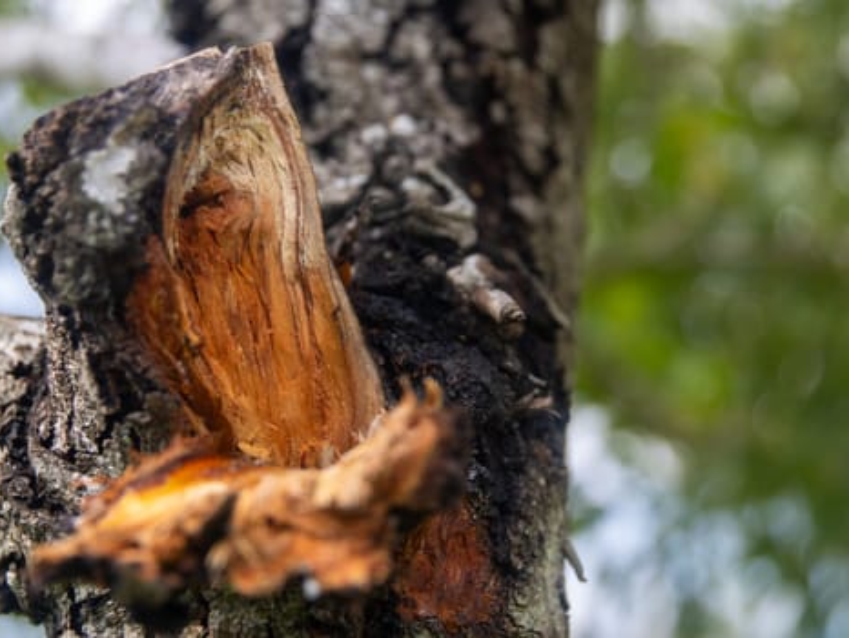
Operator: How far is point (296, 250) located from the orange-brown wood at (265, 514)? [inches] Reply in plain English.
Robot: Somewhere around 5.1 inches.
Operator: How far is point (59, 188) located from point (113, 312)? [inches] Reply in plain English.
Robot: Somewhere around 1.7 inches.
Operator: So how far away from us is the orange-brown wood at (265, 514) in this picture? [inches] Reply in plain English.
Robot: 20.1 inches.
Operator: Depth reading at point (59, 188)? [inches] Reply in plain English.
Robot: Roughly 21.7 inches from the viewpoint.
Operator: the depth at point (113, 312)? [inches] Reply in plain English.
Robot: I'd say 21.9 inches.
